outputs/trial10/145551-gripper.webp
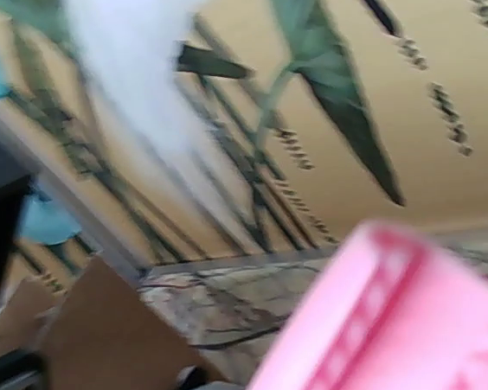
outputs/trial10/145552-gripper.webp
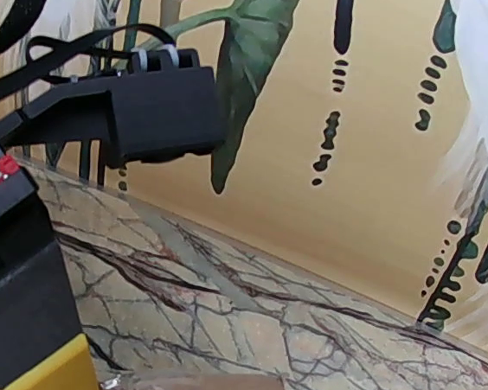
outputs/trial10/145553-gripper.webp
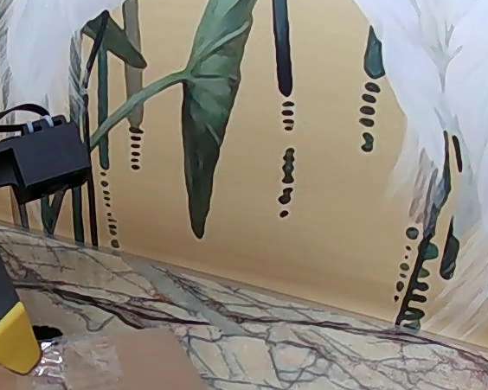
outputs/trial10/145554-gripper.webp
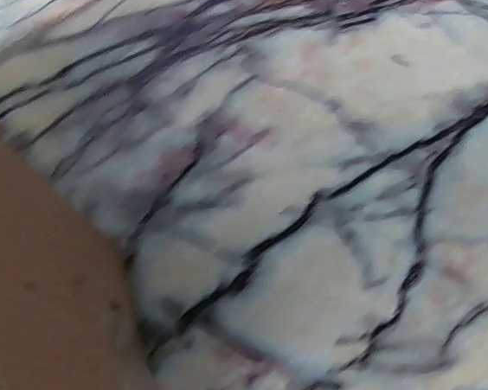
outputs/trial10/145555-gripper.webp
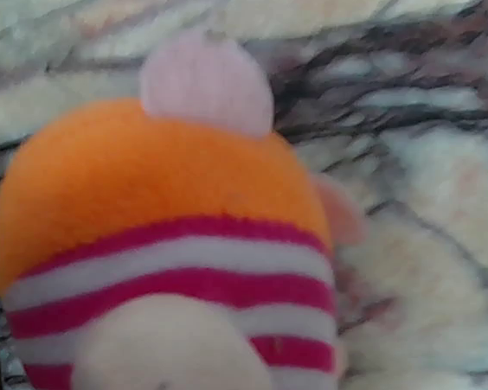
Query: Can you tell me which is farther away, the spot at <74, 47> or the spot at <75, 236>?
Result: The spot at <74, 47>
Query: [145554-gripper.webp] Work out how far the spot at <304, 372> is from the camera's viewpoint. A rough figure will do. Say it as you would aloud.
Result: Two hundred sixteen millimetres
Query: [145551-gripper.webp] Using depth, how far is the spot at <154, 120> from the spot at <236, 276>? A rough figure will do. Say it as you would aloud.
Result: Two hundred thirty-eight millimetres
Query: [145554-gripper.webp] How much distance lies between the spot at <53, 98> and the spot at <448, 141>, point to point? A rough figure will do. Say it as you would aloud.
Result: One hundred ninety-six millimetres
